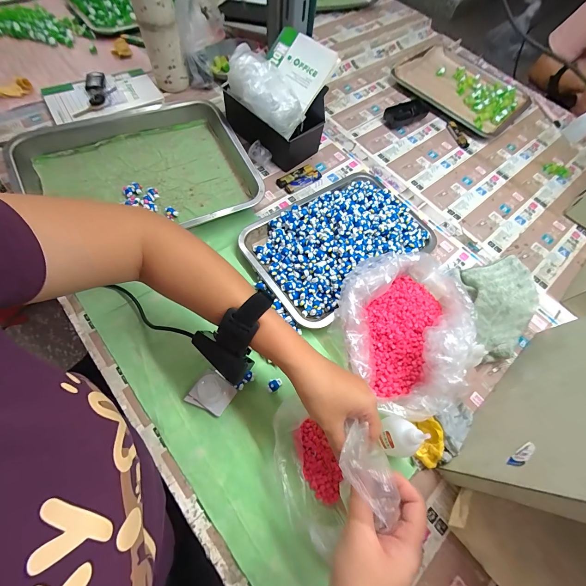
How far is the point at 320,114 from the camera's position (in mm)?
539

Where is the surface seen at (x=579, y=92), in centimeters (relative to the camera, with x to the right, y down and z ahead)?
(76.4, -53.5, 75.1)

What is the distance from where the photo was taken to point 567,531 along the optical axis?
33.2 cm

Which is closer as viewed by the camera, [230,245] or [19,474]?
[19,474]

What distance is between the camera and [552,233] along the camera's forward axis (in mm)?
559

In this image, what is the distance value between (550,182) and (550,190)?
28 mm

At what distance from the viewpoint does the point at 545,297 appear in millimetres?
492

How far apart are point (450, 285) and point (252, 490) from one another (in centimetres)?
39.5

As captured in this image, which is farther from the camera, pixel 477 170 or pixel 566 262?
pixel 477 170

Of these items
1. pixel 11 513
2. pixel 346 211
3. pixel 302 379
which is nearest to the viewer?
pixel 11 513

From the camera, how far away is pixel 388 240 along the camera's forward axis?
0.476 metres

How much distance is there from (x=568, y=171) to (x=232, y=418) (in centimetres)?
87.9

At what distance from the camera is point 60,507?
153 mm

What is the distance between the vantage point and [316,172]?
564 millimetres

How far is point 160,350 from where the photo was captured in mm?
391

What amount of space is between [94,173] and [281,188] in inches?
13.76

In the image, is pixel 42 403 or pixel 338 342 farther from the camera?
pixel 338 342

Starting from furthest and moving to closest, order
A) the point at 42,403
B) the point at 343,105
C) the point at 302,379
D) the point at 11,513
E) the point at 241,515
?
1. the point at 343,105
2. the point at 241,515
3. the point at 302,379
4. the point at 42,403
5. the point at 11,513

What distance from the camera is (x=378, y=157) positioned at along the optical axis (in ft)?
2.019

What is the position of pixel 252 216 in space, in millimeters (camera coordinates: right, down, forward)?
(-74, -139, 515)

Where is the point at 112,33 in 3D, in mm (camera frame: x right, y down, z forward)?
(-523, -752, 819)

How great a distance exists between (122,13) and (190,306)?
112.4 cm

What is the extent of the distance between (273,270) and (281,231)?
75 millimetres
